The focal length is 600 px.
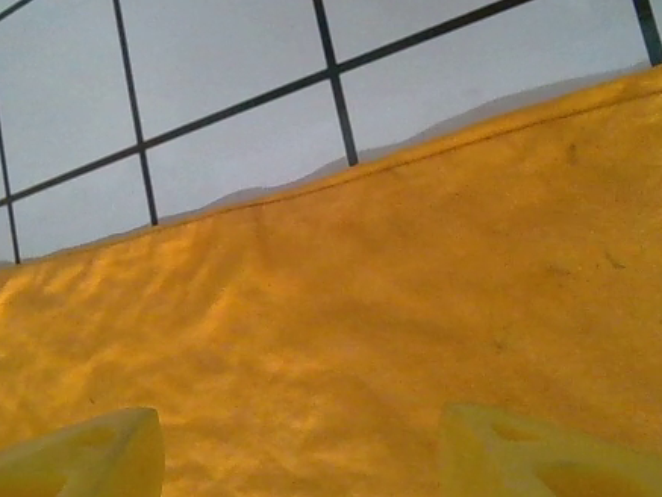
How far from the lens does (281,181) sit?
23.3cm

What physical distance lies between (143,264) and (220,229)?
0.151 ft

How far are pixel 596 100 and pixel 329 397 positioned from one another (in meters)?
0.135

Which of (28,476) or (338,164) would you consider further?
(338,164)

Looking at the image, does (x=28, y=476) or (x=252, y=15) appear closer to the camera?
(x=28, y=476)

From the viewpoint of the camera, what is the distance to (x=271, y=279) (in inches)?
9.23

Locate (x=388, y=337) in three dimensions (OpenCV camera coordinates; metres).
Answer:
(0.020, 0.031, 0.215)

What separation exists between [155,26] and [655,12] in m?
0.194

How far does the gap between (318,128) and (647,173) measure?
0.110 metres

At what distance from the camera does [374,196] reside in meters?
0.215

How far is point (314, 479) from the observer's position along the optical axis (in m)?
0.230

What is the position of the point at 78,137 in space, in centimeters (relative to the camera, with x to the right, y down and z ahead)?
(-12.4, -5.5, 28.3)

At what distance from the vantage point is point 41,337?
0.973 feet

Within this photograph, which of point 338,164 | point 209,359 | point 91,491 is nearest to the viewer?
point 91,491

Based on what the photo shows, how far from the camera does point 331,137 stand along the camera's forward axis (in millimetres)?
223

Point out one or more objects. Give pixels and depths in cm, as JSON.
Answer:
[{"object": "cloth", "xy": [408, 331], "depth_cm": 21.1}]

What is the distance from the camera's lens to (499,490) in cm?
7.1

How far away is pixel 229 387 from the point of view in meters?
0.245
